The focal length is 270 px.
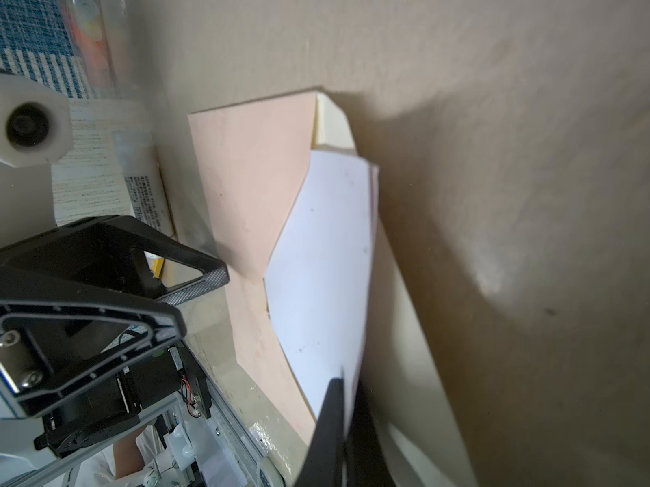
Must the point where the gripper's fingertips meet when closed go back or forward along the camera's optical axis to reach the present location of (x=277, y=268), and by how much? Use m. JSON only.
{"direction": "forward", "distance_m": 0.021}

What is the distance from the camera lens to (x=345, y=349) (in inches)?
3.55

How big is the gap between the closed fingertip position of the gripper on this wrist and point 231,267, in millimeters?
101

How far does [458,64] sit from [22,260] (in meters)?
0.194

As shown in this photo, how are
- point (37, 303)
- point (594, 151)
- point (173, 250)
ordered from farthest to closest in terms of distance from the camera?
point (173, 250)
point (37, 303)
point (594, 151)

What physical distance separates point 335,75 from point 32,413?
0.610ft

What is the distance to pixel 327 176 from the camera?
0.075 m

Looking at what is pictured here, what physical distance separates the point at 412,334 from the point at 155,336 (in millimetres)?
122

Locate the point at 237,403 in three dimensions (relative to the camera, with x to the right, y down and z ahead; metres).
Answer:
(-0.078, 0.135, 0.256)

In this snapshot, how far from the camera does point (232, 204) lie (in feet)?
0.445

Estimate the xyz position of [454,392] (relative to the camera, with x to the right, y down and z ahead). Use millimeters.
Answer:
(33, 36, 68)

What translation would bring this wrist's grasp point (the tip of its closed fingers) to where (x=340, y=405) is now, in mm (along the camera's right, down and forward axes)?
(-1, -6, -16)

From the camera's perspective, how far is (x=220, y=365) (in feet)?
0.883

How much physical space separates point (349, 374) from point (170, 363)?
0.416 metres

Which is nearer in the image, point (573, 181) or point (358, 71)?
point (573, 181)

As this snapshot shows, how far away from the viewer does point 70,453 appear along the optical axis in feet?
1.071

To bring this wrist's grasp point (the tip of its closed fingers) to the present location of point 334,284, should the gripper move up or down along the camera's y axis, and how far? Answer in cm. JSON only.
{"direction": "up", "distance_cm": 3.7}

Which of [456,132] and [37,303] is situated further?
[37,303]

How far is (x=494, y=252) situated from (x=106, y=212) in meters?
0.751

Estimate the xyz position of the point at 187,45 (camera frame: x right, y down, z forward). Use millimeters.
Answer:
(-63, -86, 130)

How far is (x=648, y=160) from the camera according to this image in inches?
1.32

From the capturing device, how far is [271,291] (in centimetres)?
12.9

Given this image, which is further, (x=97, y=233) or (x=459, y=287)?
(x=97, y=233)

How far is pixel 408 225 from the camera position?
0.065 m

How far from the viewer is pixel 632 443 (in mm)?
43

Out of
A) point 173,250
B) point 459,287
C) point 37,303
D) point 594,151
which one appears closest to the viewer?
point 594,151
